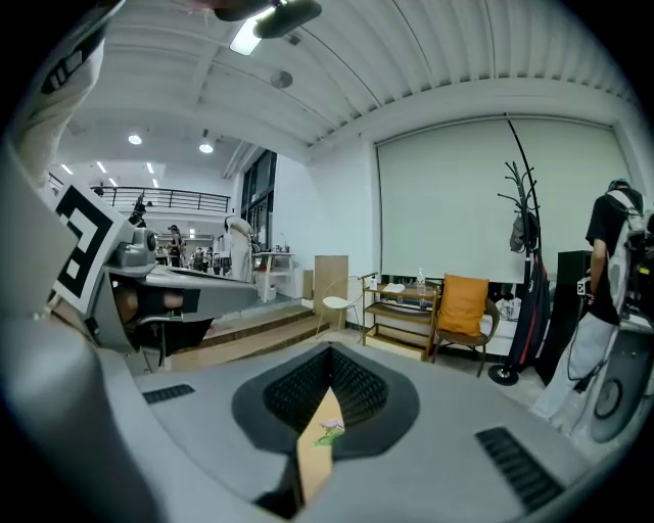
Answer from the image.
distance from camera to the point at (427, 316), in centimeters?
That's 124.7 centimeters.
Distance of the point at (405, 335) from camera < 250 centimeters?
yes
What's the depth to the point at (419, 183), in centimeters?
Roughly 152.4 centimeters from the viewpoint.
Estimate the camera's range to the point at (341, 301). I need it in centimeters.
Looks like 173.7 centimeters.
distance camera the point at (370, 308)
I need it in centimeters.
Somewhere near 154.3 centimeters.
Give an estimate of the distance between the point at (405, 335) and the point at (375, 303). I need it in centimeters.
Straight line: 47.6 centimeters.
